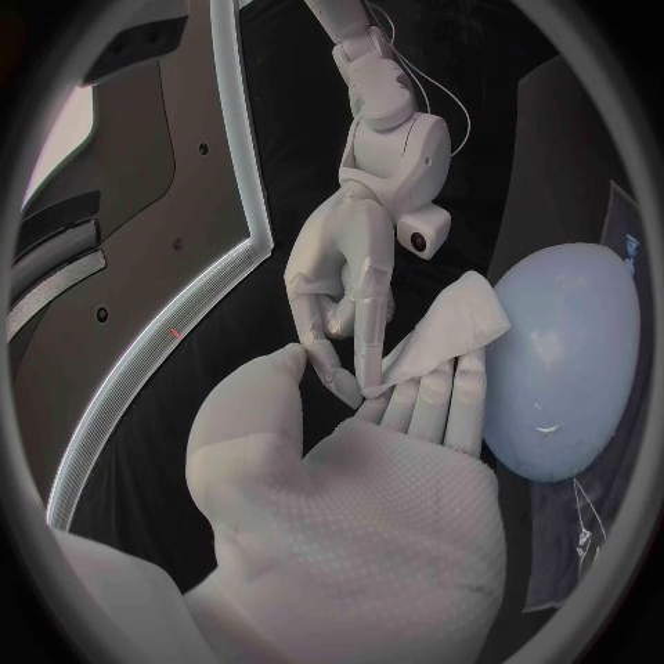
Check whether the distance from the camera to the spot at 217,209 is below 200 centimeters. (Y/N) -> Y
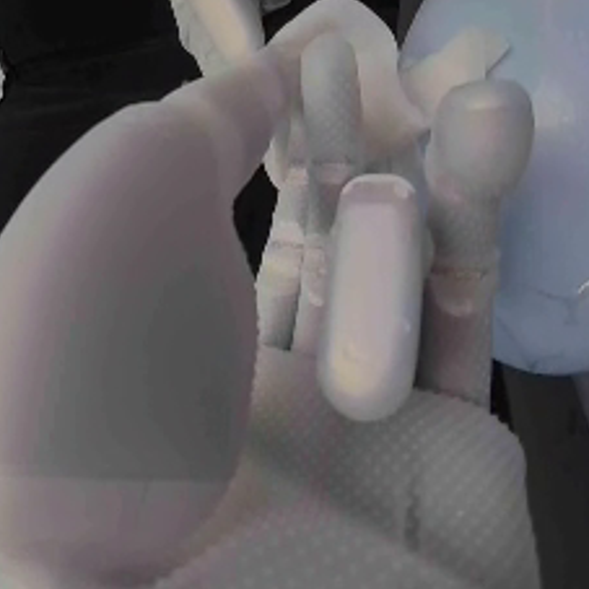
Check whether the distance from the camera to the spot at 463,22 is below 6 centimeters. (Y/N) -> N
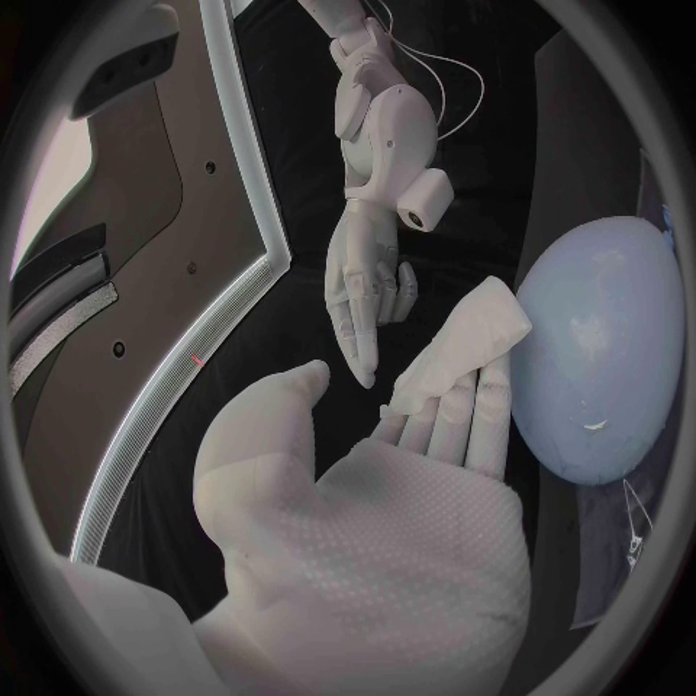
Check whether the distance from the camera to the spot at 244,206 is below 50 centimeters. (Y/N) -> N
